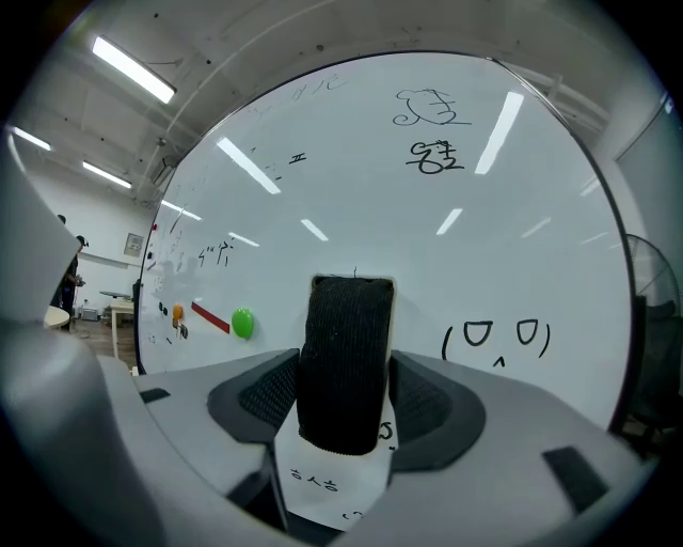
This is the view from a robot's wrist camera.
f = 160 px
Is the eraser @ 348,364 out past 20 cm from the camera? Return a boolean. false
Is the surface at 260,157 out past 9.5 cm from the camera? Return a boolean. true
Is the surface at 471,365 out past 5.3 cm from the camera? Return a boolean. true
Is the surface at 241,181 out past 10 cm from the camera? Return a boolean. true
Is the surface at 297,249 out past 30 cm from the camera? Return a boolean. false
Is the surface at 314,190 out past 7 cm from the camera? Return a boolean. true
